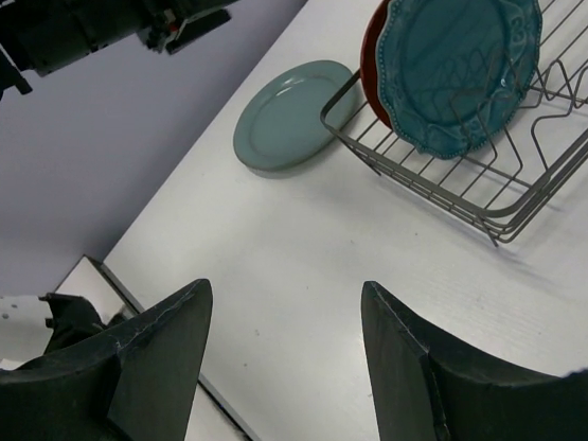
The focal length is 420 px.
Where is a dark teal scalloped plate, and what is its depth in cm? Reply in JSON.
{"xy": [457, 48], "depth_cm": 41.5}
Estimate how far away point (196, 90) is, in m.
0.81
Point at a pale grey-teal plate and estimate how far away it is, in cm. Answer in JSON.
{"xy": [281, 133], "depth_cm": 66.2}
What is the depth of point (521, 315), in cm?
37.3
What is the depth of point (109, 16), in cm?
34.4
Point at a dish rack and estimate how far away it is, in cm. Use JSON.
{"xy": [495, 187], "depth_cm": 44.0}
